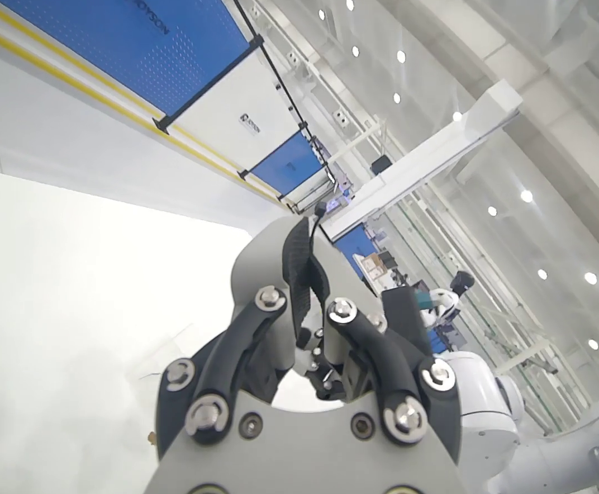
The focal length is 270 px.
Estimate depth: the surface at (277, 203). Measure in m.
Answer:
approx. 4.92 metres
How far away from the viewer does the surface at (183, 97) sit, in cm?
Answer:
approx. 221 centimetres
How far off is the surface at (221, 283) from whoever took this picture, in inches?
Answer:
approx. 24 inches
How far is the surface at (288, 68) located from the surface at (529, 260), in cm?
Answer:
approx. 590 centimetres
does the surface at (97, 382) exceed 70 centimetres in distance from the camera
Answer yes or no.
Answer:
no
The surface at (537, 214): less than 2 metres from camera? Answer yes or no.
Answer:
no
